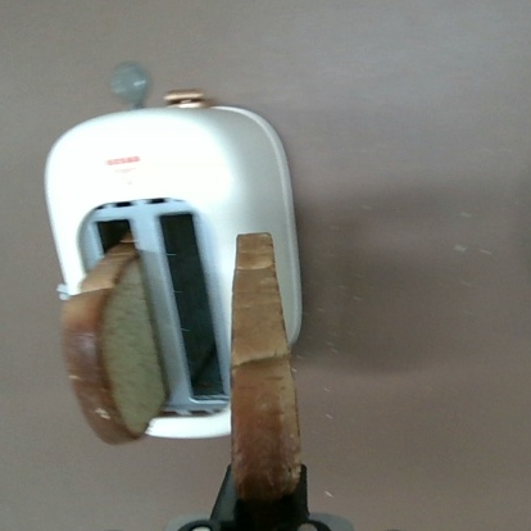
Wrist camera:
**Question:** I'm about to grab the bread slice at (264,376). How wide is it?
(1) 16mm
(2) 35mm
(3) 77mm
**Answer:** 1

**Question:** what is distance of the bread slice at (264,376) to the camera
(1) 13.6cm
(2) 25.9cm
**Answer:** 1

